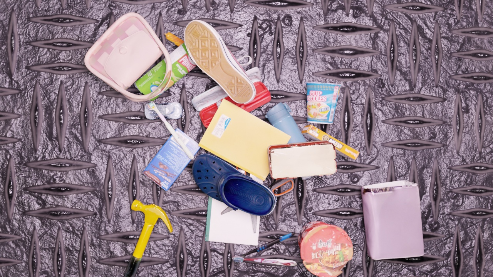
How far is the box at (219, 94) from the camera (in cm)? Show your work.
Edge pixels: (199, 116), (264, 84)
Actual size parallel to the image plane ≈ 19.4 cm
Size in pixels = √((264 - 199)² + (116 - 84)²) = 72 px
Focal length ≈ 350 px
Distance from the camera = focal length · actual size / size in pixels = 350 · 19.4 / 72 = 94.3 cm
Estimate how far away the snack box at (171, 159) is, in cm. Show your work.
Edge pixels: (189, 136), (154, 182)
Actual size parallel to the image plane ≈ 15.9 cm
Size in pixels = √((189 - 154)² + (182 - 136)²) = 58 px
Distance from the camera = focal length · actual size / size in pixels = 350 · 15.9 / 58 = 95.9 cm
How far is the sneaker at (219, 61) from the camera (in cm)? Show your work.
Edge pixels: (188, 22), (244, 103)
Actual size parallel to the image plane ≈ 24.7 cm
Size in pixels = √((244 - 188)² + (103 - 22)²) = 98 px
Distance from the camera = focal length · actual size / size in pixels = 350 · 24.7 / 98 = 88.2 cm
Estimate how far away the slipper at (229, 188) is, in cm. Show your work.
Edge pixels: (193, 162), (272, 211)
Actual size parallel to the image plane ≈ 24.3 cm
Size in pixels = √((272 - 193)² + (211 - 162)²) = 93 px
Distance from the camera = focal length · actual size / size in pixels = 350 · 24.3 / 93 = 91.5 cm
